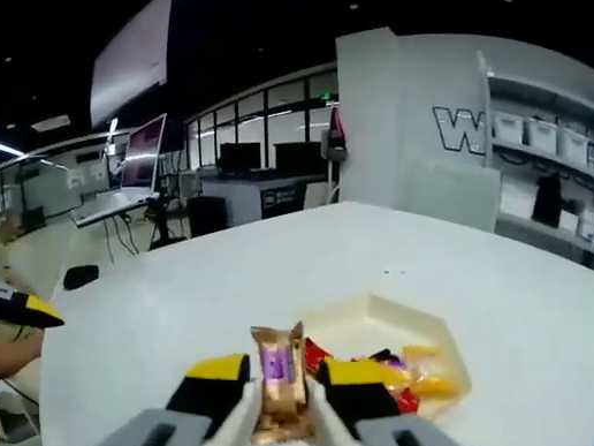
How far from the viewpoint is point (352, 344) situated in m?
0.259

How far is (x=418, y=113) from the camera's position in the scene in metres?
2.110

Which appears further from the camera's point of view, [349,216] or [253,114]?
[253,114]

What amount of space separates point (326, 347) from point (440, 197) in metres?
2.402

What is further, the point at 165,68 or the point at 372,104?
the point at 372,104

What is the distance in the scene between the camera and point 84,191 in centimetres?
416.3

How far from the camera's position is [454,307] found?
322 mm

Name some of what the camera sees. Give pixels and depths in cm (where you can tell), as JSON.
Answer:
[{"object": "tray", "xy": [451, 354], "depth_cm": 19.5}, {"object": "upright snack pack", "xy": [280, 392]}]

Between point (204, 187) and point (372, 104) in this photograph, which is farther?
point (204, 187)

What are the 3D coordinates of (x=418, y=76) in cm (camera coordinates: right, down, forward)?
(129.6, -156.9, 197.0)

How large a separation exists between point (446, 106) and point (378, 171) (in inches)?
41.97

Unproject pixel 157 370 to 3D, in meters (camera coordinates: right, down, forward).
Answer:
(-0.157, 0.165, 0.201)

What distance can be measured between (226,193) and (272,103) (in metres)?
2.375

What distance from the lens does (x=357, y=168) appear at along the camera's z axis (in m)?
2.536

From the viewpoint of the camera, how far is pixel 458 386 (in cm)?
15.2

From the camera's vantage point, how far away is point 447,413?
14.6cm

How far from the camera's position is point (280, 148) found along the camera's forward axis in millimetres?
3576

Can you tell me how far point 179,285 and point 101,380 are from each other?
0.238 metres
